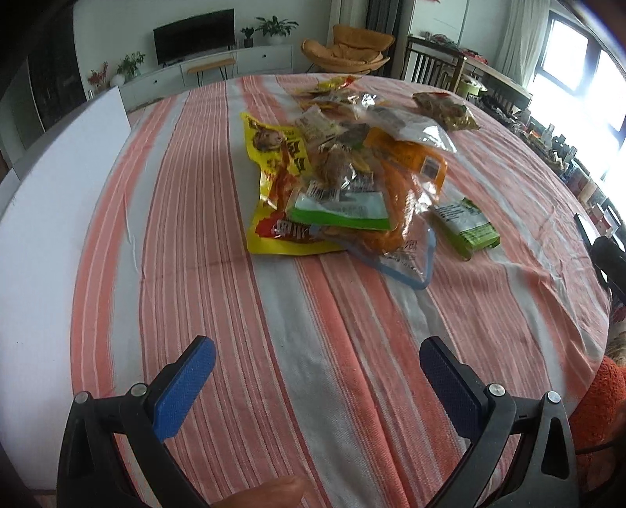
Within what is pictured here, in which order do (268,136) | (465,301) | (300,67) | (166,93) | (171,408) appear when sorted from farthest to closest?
(300,67), (166,93), (268,136), (465,301), (171,408)

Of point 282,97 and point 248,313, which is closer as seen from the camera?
point 248,313

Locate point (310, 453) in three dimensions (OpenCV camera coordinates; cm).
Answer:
(-0.3, 9.4, 9.7)

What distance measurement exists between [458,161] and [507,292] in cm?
19.6

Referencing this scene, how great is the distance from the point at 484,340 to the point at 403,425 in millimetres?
82

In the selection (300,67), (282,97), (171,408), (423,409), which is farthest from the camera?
(300,67)

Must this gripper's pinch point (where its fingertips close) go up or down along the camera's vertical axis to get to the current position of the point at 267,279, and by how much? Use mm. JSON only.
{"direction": "up", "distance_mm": 28}

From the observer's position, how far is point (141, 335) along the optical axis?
12.1cm

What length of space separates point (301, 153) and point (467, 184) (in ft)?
0.630

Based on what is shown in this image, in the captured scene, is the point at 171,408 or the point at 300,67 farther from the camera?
the point at 300,67

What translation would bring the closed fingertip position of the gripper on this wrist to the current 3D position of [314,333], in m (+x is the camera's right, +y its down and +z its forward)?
(0.000, 0.002, 0.002)

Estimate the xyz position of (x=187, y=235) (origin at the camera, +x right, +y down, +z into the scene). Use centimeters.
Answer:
(-9.8, -2.5, 16.5)

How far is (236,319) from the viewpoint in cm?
13.4

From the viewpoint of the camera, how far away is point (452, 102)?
0.277 m

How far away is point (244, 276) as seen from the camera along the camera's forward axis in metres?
0.149

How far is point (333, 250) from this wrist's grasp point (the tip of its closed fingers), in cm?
5.8

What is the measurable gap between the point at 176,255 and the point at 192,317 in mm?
52

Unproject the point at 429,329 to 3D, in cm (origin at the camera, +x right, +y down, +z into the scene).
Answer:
(7.1, 3.9, 13.6)

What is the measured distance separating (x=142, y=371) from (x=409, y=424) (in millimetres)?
159

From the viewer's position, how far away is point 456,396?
6.7 centimetres

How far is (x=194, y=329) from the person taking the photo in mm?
128

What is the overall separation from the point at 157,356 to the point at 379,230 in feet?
0.526

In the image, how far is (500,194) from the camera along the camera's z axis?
230mm

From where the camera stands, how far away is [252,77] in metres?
0.394

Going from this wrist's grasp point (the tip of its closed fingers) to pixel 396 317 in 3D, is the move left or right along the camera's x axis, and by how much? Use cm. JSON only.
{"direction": "right", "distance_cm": 5.0}

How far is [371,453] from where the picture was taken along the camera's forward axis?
0.097m

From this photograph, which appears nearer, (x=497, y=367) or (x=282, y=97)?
(x=497, y=367)
